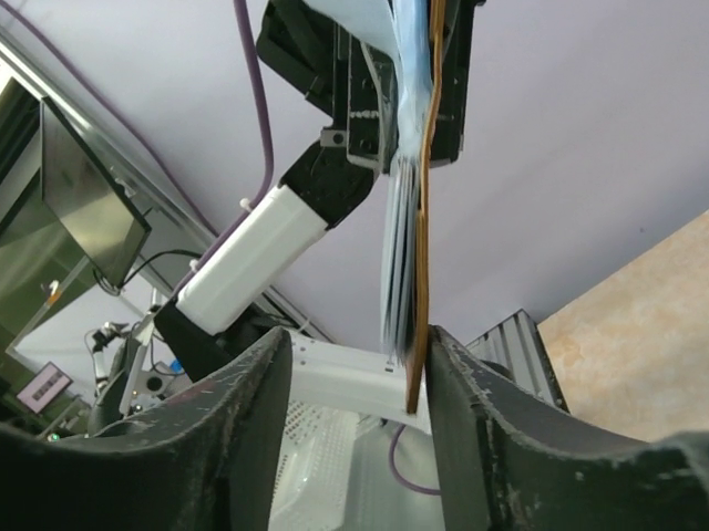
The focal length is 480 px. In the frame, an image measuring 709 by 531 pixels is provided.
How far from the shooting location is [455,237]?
740 mm

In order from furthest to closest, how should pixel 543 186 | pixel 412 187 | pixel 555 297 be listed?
pixel 555 297 > pixel 543 186 > pixel 412 187

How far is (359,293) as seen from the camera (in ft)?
2.622

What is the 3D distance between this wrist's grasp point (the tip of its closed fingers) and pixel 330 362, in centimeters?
32.8

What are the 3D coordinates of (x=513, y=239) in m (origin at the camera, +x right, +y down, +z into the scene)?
(0.244, -0.040, 0.725)

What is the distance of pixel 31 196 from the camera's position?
3.993 m

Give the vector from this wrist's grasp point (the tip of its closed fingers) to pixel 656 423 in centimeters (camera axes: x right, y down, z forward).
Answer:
(29.3, 13.2, 30.2)

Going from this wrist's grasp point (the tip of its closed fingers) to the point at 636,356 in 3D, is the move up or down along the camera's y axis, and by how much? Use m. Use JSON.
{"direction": "down", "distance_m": 0.082}

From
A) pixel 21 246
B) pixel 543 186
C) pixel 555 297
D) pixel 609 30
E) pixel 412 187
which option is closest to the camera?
pixel 412 187

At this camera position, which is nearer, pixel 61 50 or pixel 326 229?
pixel 326 229

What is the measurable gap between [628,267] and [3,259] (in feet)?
15.732

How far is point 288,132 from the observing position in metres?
0.702

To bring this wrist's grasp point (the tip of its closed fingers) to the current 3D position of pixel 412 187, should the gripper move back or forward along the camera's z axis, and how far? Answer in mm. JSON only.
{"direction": "back", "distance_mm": 18}

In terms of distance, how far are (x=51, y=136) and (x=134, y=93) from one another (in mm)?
132

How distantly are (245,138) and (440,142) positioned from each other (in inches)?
21.07

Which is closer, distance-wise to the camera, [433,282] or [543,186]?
[543,186]

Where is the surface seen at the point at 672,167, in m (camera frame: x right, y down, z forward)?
(0.441, -0.136, 0.642)

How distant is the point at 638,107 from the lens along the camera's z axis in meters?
0.619

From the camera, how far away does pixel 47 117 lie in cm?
63.6

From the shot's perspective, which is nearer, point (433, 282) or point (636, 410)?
point (636, 410)

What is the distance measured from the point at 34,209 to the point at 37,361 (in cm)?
135.5

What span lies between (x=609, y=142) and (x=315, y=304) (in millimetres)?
513

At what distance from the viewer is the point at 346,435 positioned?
0.857 m

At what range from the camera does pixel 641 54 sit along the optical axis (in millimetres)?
593

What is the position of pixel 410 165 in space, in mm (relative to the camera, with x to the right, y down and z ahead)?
(15, -27, 131)

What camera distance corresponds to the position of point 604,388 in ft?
1.733

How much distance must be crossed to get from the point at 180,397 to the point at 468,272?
0.705 metres
